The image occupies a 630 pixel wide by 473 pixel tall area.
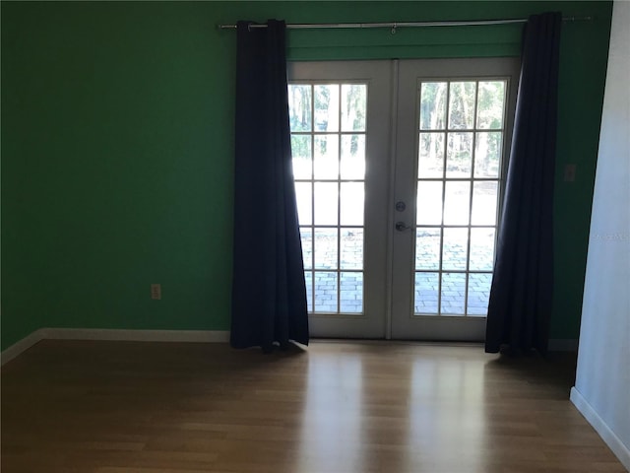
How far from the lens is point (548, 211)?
283 centimetres

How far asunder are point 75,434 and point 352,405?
1390 millimetres

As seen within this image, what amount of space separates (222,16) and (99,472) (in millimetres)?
2635

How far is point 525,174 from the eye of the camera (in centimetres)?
282

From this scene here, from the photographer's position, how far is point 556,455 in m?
2.05

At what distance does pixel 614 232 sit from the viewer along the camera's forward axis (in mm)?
2104

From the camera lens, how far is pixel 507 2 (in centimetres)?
281

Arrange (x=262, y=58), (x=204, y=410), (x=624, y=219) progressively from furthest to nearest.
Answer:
(x=262, y=58)
(x=204, y=410)
(x=624, y=219)

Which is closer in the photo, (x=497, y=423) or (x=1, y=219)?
(x=497, y=423)

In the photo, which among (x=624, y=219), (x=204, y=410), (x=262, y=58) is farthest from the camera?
(x=262, y=58)

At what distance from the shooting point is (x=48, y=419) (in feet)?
7.73

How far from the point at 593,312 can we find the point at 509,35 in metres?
1.73

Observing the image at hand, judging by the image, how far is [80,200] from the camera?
126 inches

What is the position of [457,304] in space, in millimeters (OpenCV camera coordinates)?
(1010, 479, 3248)

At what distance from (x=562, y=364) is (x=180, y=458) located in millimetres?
2377

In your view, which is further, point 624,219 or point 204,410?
point 204,410

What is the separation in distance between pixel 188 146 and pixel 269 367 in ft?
5.09

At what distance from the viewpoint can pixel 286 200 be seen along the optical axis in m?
2.99

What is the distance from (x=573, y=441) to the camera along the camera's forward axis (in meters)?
2.14

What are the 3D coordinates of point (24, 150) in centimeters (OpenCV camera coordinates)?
(-199, -59, 313)

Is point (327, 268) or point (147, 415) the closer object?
point (147, 415)

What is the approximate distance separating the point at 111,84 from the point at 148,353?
1.82 meters

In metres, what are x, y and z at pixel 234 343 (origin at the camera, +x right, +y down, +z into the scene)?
(-0.55, 0.73, 3.15)
